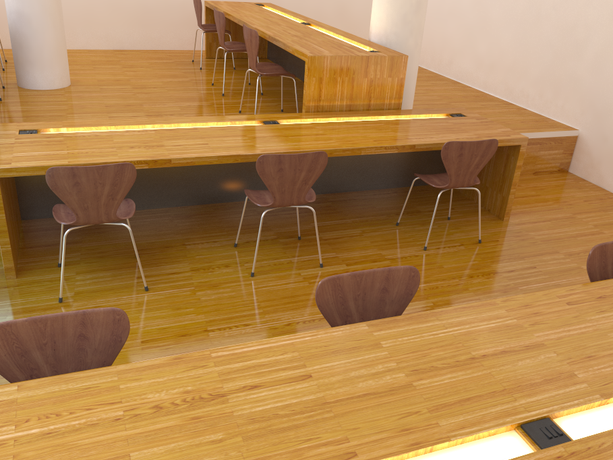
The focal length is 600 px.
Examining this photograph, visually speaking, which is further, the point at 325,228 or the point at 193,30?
the point at 193,30

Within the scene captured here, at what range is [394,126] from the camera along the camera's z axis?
395 centimetres

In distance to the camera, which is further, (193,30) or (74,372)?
(193,30)

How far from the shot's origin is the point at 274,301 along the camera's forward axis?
10.1 feet

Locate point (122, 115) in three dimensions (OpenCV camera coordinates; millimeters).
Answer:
(-1396, -866, 4568)

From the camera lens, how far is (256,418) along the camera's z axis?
4.84 feet

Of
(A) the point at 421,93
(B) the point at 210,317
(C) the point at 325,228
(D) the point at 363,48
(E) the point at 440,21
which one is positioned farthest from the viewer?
(E) the point at 440,21

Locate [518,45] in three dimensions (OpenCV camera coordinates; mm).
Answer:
(2017, -1756, 5697)

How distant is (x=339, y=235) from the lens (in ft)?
12.5

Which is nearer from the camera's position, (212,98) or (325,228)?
(325,228)

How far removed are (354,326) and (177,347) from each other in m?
1.12

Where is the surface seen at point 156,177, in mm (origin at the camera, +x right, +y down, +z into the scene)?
(-971, -338, 3898)

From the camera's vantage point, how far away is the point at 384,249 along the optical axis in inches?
144

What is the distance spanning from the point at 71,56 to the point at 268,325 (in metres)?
4.84

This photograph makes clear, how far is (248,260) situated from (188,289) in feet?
1.47

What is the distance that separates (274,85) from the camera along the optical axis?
5841mm

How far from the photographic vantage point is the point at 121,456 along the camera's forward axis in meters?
1.34

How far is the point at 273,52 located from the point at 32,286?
456 centimetres

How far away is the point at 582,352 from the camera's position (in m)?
1.81

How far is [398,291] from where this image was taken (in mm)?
2059

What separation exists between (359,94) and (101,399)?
3178 millimetres

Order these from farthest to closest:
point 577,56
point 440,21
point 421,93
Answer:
point 440,21, point 421,93, point 577,56

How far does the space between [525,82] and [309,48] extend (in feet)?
8.25
